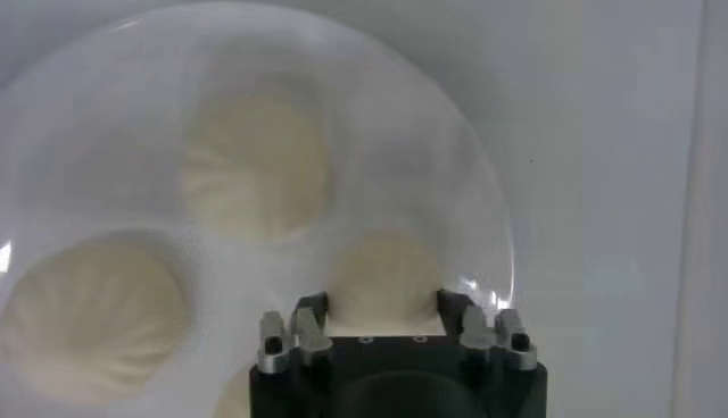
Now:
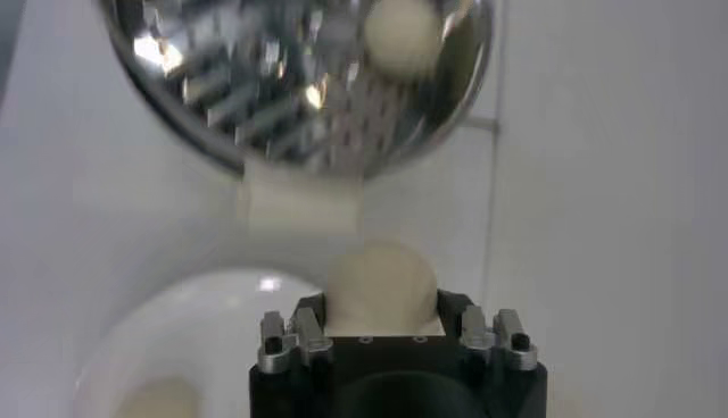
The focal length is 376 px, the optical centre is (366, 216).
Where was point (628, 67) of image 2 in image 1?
out of view
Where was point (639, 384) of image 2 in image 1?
out of view
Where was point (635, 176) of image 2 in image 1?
out of view
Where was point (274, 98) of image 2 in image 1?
out of view
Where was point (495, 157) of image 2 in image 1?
out of view
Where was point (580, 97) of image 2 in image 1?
out of view
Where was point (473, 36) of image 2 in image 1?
out of view
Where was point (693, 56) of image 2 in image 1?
out of view
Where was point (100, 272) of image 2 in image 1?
out of view
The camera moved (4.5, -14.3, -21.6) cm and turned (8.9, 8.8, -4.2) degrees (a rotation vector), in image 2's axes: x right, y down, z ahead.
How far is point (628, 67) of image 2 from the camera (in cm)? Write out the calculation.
Same point in image 1: out of view, so can't triangulate
Estimated depth ~ 70.4 cm
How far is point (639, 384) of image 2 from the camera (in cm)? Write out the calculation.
Same point in image 1: out of view, so can't triangulate
Estimated depth ~ 66.5 cm
